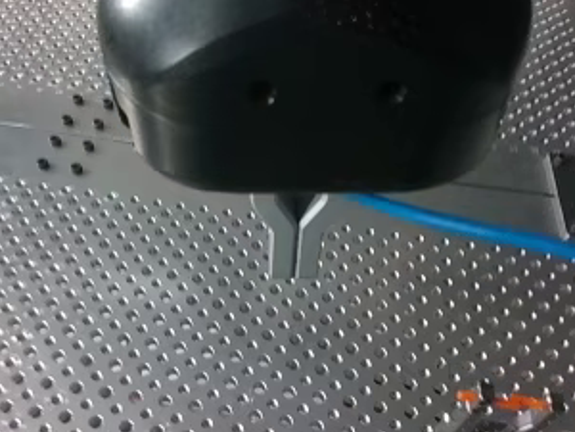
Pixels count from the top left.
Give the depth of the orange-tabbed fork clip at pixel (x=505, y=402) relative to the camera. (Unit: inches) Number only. 8.9
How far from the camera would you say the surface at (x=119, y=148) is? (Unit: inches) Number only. 20.7
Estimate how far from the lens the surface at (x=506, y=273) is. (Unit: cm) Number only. 46.6
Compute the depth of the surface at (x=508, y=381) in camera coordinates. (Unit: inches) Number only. 16.0
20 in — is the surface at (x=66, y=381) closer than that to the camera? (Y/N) Y
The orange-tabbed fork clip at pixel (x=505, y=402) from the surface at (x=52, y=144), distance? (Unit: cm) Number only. 43.9
